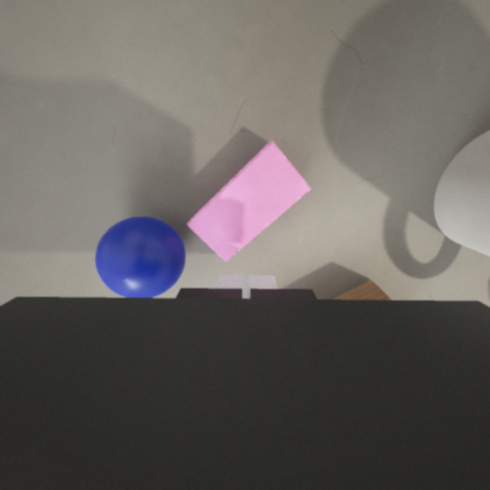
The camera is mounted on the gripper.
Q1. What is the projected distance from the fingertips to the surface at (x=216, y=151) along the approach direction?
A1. Estimated 0.030 meters.

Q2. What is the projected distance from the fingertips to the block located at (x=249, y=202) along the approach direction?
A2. Estimated 0.014 meters.

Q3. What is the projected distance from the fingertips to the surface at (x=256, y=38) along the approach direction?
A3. Estimated 0.028 meters.

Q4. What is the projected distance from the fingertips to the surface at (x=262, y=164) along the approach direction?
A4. Estimated 0.013 meters.

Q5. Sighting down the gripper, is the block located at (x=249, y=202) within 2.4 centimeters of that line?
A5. no

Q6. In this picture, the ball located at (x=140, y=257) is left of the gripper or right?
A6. That's left.

